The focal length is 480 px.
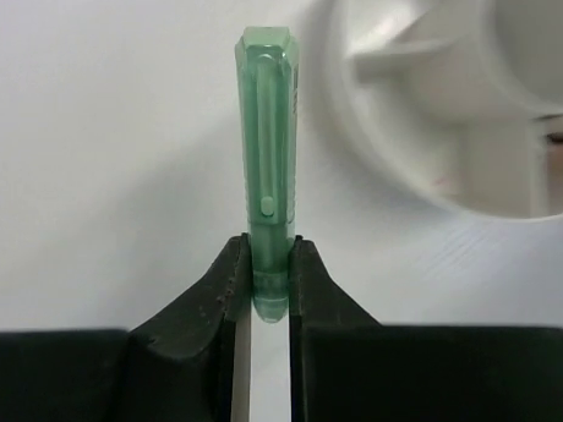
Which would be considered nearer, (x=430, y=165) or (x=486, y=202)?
(x=486, y=202)

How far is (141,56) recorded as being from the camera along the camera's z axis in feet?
0.881

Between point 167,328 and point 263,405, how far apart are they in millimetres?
243

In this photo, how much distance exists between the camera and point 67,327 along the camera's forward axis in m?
0.290

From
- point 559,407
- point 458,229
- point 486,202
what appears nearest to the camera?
point 559,407

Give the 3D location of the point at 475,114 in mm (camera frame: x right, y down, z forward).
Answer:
(84, -42, 203)

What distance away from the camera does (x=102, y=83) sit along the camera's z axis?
0.885 feet

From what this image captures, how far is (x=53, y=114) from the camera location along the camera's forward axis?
0.271 meters

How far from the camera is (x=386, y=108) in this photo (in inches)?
10.10

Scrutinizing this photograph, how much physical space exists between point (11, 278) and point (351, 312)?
260mm

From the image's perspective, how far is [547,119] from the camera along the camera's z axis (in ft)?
0.628

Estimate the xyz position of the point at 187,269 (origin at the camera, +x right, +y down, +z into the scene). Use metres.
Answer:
(-0.055, 0.035, 0.288)

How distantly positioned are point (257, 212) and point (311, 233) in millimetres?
161

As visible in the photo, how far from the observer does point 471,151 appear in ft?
0.787

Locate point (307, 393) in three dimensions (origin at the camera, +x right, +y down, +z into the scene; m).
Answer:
(0.003, 0.017, 0.046)

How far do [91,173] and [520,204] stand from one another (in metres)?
0.226

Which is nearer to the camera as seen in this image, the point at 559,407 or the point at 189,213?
the point at 559,407

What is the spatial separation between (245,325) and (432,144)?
192 mm

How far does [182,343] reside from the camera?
0.240ft

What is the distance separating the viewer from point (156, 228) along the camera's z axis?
0.930 ft

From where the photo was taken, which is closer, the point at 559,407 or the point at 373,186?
the point at 559,407

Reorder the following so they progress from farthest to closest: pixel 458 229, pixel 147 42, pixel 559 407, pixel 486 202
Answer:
pixel 458 229 > pixel 147 42 > pixel 486 202 > pixel 559 407

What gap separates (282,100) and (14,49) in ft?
0.721
